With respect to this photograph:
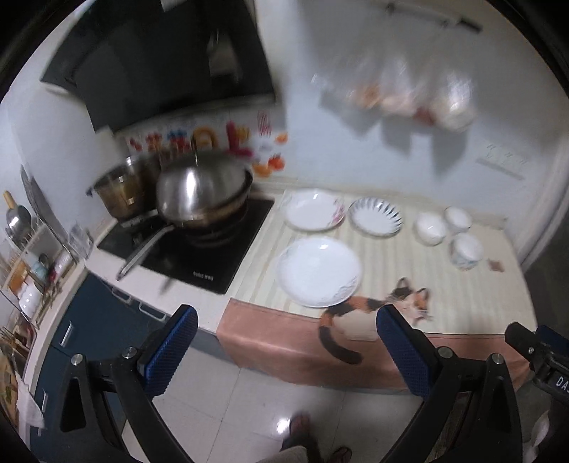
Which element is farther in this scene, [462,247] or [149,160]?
[149,160]

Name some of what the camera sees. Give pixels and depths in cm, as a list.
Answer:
- black cooktop [199,256]: 62.2 cm
- plain white plate [319,271]: 56.0 cm
- plates [376,217]: 69.0 cm
- domed lid [202,190]: 54.3 cm

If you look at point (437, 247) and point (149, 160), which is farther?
point (149, 160)

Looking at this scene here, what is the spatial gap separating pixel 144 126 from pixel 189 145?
0.903 ft

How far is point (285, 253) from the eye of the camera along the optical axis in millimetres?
605

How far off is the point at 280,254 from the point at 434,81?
0.64 metres

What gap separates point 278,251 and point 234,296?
7.08 inches

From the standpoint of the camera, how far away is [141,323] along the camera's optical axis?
102.1 cm

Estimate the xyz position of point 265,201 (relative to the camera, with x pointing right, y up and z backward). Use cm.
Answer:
(-7.7, 15.1, -80.0)

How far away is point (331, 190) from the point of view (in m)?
0.81

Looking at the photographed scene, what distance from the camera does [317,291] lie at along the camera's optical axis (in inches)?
20.46

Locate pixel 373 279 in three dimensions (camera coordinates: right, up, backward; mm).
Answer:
(224, -96, -529)

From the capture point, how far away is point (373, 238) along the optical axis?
628mm

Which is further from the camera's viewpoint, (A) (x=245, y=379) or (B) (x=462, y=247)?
(A) (x=245, y=379)

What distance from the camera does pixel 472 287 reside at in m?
0.46

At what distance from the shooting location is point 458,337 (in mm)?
371

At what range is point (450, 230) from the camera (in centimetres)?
61.7

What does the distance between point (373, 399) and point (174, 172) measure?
1.34 m
